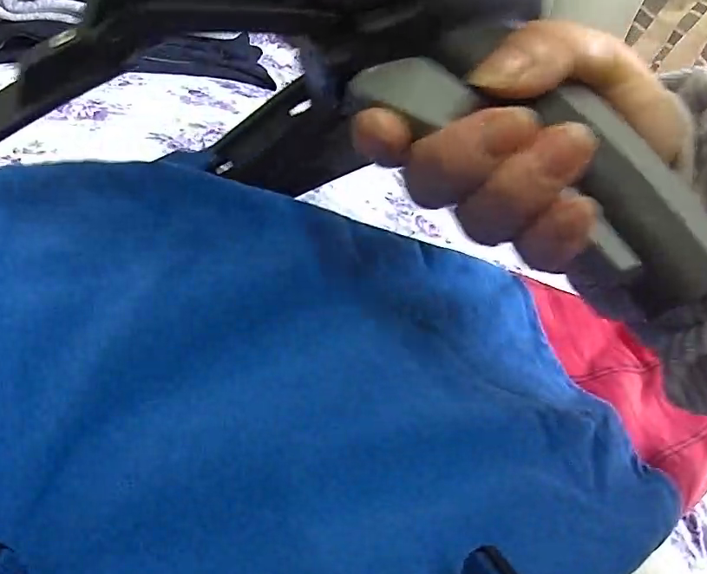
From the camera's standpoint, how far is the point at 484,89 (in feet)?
0.442

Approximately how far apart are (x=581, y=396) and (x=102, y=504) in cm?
19.4

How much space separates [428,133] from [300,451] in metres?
0.089

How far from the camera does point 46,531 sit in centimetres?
8.7

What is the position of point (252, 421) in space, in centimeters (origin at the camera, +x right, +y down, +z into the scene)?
(-2.5, 3.3, 12.7)

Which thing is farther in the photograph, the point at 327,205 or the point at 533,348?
the point at 327,205

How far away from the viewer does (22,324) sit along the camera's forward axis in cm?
11.4

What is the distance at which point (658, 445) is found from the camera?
0.223 meters

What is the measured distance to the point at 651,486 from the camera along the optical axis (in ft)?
0.615

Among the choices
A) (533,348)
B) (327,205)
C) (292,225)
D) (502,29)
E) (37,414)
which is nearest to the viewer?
(37,414)

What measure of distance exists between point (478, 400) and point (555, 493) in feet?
0.135

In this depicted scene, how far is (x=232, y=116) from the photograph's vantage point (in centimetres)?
35.0

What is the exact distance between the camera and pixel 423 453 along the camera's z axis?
14.5 cm

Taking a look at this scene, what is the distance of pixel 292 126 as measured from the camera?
0.621 feet

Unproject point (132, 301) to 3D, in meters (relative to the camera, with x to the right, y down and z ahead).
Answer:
(-0.059, 0.003, 0.135)

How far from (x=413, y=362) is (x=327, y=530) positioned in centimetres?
7.5

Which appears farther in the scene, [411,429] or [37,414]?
[411,429]

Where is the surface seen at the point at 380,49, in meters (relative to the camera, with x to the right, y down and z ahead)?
(0.011, -0.070, 0.147)

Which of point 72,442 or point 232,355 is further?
point 232,355

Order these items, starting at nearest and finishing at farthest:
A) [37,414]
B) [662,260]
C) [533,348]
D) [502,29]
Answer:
[37,414], [662,260], [502,29], [533,348]

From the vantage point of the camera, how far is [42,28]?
12.70 inches

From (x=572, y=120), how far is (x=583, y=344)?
14.4 centimetres

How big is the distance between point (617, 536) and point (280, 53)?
62.4cm
